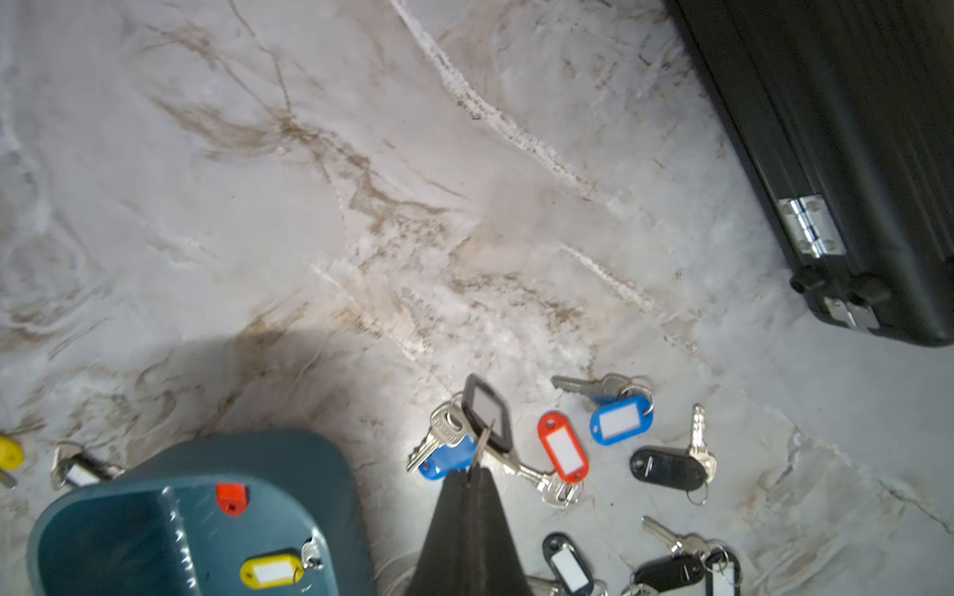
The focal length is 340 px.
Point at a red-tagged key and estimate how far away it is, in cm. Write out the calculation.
Location: (558, 437)
Opposite edges: (546, 414), (580, 481)
Size in the image = √((580 − 546)² + (481 − 414)²) = 75 px
Physical size ≈ 4.9 cm
Depth = focal length × physical size / size in the image = 340 × 4.9 / 75 = 22.2 cm
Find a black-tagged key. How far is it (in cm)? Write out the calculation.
Location: (661, 466)
Opposite edges: (631, 459), (706, 476)
Size in the image = √((706 − 631)² + (476 − 459)²) = 77 px
Physical size ≈ 4.9 cm
Depth = focal length × physical size / size in the image = 340 × 4.9 / 77 = 21.6 cm
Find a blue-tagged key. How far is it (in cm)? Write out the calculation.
Location: (452, 458)
Opposite edges: (420, 472), (475, 447)
Size in the image = √((475 − 420)² + (472 − 447)²) = 60 px
Physical size ≈ 4.1 cm
Depth = focal length × physical size / size in the image = 340 × 4.1 / 60 = 23.2 cm
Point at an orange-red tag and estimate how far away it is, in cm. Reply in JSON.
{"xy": [226, 495], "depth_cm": 23.4}
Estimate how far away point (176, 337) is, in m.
0.224
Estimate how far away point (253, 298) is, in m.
0.218
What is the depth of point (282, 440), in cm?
20.8
